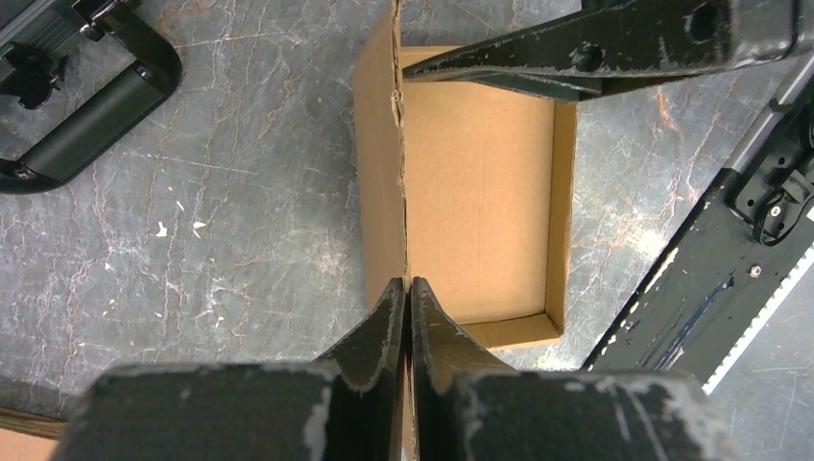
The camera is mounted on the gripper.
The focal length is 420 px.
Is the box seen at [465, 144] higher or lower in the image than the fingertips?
Higher
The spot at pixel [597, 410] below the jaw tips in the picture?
Yes
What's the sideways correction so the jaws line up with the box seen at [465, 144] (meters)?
0.040 meters right
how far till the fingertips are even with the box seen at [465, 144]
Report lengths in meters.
Around 0.154 meters
